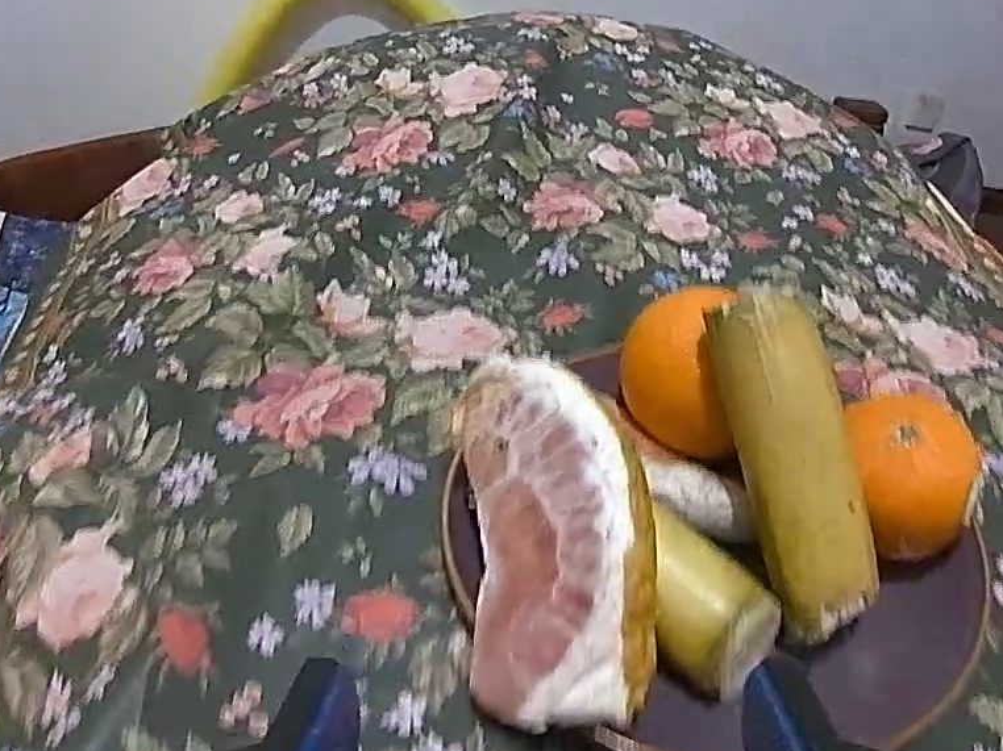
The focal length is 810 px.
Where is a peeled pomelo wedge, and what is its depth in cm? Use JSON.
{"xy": [564, 616], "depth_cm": 21.2}
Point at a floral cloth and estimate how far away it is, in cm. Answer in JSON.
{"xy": [0, 645], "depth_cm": 21.3}
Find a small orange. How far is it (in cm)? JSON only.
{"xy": [915, 455], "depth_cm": 25.4}
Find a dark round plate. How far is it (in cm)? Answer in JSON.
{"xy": [899, 663], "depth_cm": 24.4}
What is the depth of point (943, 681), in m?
0.230
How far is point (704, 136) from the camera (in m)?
0.541
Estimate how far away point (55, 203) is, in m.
0.745
